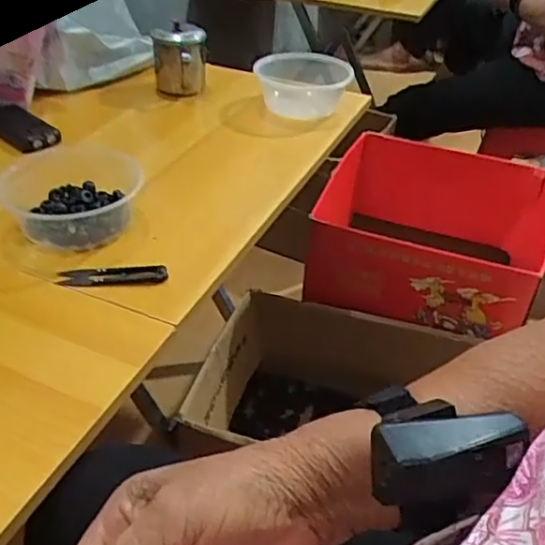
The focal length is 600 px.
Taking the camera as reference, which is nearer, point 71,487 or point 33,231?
point 71,487

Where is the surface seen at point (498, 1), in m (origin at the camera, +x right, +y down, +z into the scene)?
(0.522, -0.625, 1.383)

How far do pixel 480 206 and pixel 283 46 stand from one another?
86.0 cm

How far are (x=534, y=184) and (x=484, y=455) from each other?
0.990 m

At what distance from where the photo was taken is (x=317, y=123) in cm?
82.6

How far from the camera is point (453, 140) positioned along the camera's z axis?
1.572 metres

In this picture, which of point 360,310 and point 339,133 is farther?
point 360,310

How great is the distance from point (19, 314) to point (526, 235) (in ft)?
3.253

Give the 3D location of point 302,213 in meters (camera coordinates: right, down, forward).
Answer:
(0.065, -0.127, 1.290)

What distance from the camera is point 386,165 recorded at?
1155mm

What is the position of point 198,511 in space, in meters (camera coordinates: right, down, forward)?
(-0.030, 0.099, 0.250)

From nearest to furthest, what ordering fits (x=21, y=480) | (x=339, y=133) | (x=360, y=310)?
1. (x=21, y=480)
2. (x=339, y=133)
3. (x=360, y=310)

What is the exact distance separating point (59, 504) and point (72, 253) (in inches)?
9.38

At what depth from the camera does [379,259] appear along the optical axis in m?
0.915

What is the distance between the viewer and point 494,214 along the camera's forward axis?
117.1 centimetres

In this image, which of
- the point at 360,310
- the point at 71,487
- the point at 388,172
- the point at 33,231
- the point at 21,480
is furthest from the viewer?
the point at 388,172

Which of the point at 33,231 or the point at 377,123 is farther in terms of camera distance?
the point at 377,123

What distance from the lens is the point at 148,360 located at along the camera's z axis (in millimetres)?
495

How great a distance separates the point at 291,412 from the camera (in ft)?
3.475

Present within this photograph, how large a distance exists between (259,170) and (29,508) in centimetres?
54.0

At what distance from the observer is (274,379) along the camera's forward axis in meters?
1.092

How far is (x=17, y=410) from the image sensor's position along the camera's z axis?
0.452m

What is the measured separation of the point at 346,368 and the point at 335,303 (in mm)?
140
